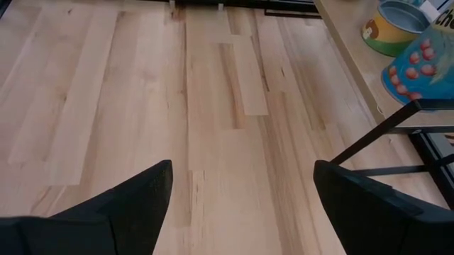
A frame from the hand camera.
To be in line with the can located at (399,22), the fingertips should slide 19.0 cm right.
Measured from the camera, the can located at (399,22) is 26.2 cm away.
